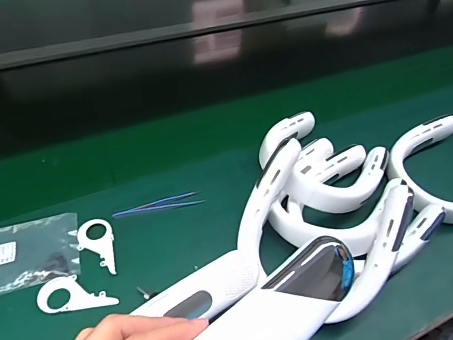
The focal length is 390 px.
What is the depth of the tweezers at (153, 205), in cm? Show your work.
Edges: (112, 217), (194, 198)
Actual size parallel to the image plane ≈ 12.8 cm
Size in the image = √((194 − 112)² + (217 − 198)²) = 84 px
Depth = focal length × actual size ÷ size in the image = 390 × 12.8 ÷ 84 = 59.4 cm
